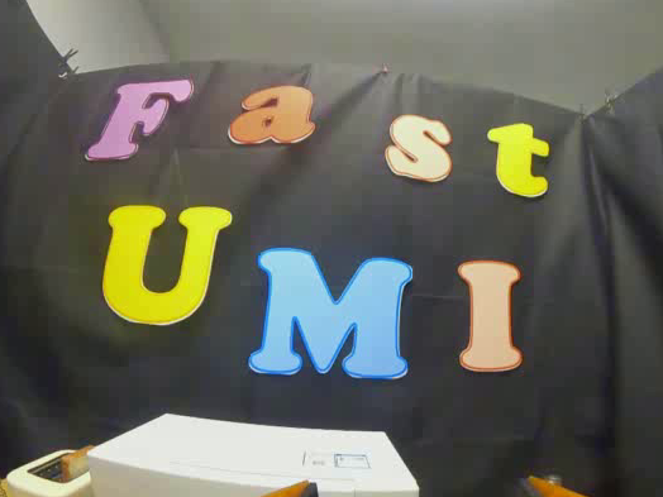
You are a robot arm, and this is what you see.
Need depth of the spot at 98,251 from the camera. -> Looks like 92 centimetres.
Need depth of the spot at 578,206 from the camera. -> Looks like 94 centimetres.
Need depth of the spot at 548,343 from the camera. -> Looks like 86 centimetres.
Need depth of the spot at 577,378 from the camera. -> Looks like 78 centimetres.
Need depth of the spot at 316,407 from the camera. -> Looks like 82 centimetres.
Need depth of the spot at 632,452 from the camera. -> Looks like 57 centimetres.
